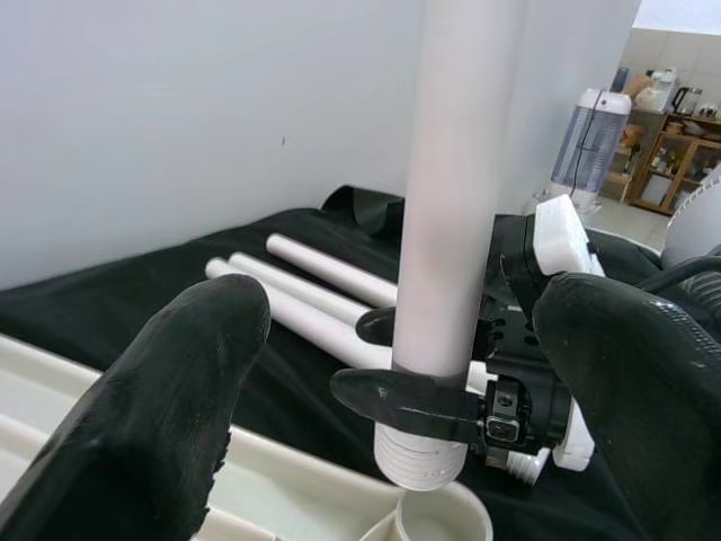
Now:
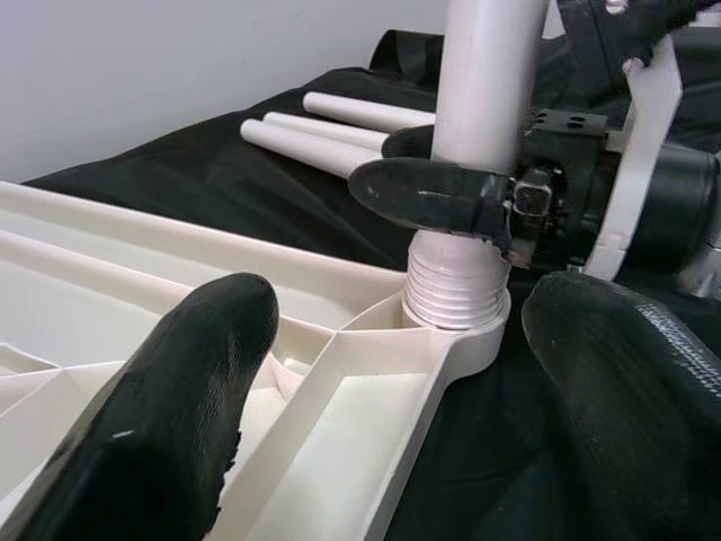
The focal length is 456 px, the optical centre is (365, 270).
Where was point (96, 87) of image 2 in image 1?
[55, 221]
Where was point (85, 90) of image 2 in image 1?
[42, 224]
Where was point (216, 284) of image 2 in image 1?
on the gripper
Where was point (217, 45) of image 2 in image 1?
[183, 182]
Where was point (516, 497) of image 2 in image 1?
out of view
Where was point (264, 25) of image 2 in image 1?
[228, 164]
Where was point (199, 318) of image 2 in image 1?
on the gripper
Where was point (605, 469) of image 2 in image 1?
on the gripper
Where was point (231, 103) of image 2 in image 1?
[188, 233]
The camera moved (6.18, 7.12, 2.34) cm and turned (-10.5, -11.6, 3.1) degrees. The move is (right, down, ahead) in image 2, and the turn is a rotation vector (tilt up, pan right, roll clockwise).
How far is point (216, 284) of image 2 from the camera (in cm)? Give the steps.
Match in image 1: it moves with the camera, so can't triangulate
Estimated depth ≈ 9.2 cm
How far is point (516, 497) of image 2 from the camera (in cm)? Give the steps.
Match in image 1: out of view, so can't triangulate
Estimated depth ≈ 18.9 cm
